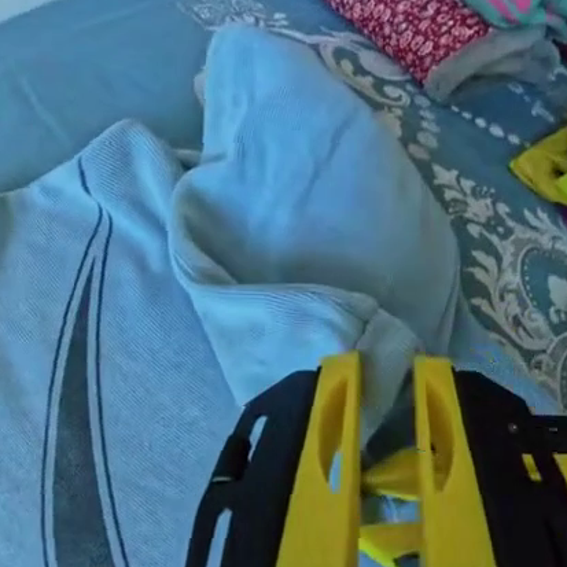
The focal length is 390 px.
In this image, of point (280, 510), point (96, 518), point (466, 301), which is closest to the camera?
point (280, 510)

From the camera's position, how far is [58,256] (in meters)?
0.28

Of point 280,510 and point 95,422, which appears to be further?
point 95,422

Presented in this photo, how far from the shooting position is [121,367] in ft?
0.82

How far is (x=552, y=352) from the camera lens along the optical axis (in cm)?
29.6

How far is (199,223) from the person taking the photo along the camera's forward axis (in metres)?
0.26

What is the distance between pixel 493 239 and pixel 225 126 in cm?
26.3

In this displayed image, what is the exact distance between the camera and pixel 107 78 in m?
0.38

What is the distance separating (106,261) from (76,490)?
6.22 inches

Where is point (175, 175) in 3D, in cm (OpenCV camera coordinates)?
(-8.1, -8.0, 28.5)

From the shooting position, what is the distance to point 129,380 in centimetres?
24.8

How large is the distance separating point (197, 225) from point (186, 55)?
0.28 m

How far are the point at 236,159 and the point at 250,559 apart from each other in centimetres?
23.9

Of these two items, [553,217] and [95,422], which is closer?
[95,422]

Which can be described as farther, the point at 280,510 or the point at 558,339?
the point at 558,339

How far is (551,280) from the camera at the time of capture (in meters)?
0.33

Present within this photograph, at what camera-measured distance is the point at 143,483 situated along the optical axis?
22.1 cm

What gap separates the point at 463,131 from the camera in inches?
16.54

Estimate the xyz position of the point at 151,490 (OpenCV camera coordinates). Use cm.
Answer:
(-9.0, 12.4, 22.0)

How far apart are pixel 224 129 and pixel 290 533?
0.841ft

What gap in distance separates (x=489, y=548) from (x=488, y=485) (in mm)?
15

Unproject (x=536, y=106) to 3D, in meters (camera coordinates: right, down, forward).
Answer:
(0.368, -0.304, 0.501)

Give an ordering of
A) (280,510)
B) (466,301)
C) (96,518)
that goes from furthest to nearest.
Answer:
(466,301) → (96,518) → (280,510)
